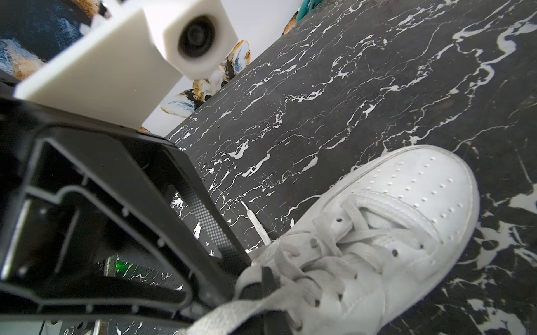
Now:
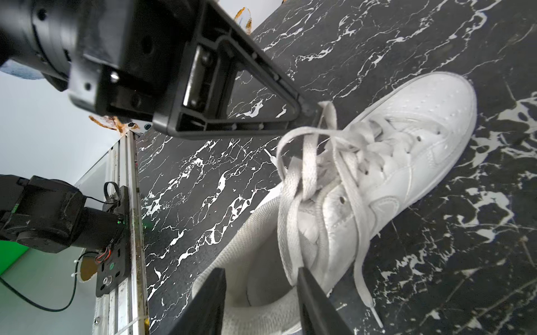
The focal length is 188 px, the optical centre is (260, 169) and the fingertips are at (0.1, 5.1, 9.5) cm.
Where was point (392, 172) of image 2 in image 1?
[355, 301]
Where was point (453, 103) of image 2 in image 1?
[445, 198]
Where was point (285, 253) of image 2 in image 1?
out of view
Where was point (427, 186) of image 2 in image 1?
[413, 299]
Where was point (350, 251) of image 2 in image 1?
out of view
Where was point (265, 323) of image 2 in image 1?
out of view
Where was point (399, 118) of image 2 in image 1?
[376, 211]
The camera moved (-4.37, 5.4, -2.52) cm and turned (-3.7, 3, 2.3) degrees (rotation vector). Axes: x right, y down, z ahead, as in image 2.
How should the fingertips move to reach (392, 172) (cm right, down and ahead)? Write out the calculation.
In image 1: (355, 301)
Lens distortion: small
Corrected for the turn = (355, 301) rotated by (3.7, -3, -2.3) degrees = (344, 277)
Parallax in y = 277 - 172 = 105 px
Pixels from centre = 277 - 169 = 108 px
Depth = (focal length * move down - pixels from centre * move ahead) / parallax = (188 * 5.4 - 108 * (-2.52)) / 105 = (1015.2 - (-272.16)) / 105 = 1287.36 / 105 = 12.3 cm
Right of the camera = (x - centre x) * depth / focal length = (392 - 260) * 12.3 / 188 = 8.6 cm
Down from the camera = (y - centre y) * depth / focal length = (172 - 169) * 12.3 / 188 = 0.2 cm
From the fingertips = (right, down, depth) - fingertips = (8.6, 0.2, 12.3) - (0.1, 5.1, 9.5) = (8.5, -4.9, 2.8) cm
Would closing now pinch that exact spot? no
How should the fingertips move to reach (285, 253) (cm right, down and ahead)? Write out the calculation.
In image 1: out of view, so can't triangulate
Depth by eye ≈ 11.7 cm
Right of the camera ≈ 1.5 cm
Down from the camera ≈ 4.9 cm
From the fingertips = (right, down, depth) - fingertips = (1.5, 4.9, 11.7) - (0.1, 5.1, 9.5) = (1.4, -0.2, 2.2) cm
Would closing now pinch that exact spot? no
